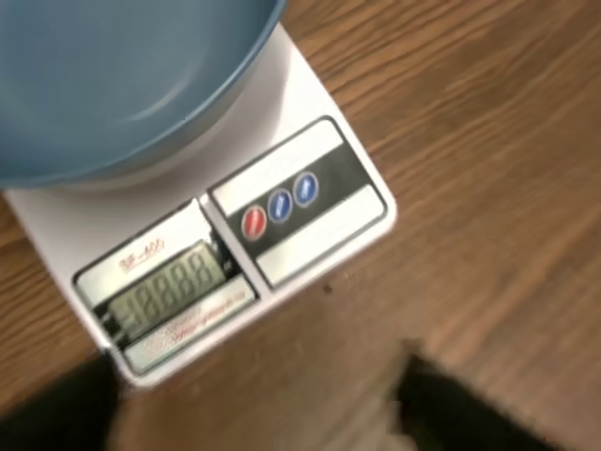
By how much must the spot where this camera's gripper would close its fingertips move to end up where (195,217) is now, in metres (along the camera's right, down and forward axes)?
(-0.039, -0.038, 0.088)

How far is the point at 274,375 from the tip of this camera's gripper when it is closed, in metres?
0.11

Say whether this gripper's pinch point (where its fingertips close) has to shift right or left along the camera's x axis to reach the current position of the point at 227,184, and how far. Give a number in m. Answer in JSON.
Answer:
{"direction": "left", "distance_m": 0.025}

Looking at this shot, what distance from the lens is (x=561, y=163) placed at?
0.734 feet

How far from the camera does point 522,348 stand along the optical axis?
213mm

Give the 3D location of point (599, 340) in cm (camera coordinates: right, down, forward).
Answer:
(15.0, 5.8, 21.7)

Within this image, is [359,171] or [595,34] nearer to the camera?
[359,171]

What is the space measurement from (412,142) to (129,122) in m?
0.14

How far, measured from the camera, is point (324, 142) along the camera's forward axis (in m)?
0.19

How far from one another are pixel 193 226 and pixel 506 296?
0.16 meters

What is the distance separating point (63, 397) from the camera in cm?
7.2

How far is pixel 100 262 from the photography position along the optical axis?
0.582ft

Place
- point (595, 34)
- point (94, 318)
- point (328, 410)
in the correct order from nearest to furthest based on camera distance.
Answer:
point (94, 318), point (328, 410), point (595, 34)

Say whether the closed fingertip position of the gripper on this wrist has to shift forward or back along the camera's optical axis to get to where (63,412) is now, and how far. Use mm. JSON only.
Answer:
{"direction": "back", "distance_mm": 23}

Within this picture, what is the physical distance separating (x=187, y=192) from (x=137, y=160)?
0.07 m

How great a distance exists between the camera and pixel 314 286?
206mm

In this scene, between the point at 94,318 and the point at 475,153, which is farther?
the point at 475,153

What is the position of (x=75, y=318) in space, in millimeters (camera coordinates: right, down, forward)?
(-112, 47, 193)

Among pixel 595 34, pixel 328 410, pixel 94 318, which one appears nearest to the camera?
pixel 94 318

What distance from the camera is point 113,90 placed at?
0.566 feet

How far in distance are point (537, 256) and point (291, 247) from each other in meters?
0.13

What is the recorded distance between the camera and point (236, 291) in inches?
7.33

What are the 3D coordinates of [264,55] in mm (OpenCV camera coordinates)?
(-17, -80, 191)

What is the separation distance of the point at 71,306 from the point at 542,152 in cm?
25.5

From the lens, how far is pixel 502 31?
22.8cm

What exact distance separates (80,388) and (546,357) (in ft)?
0.71
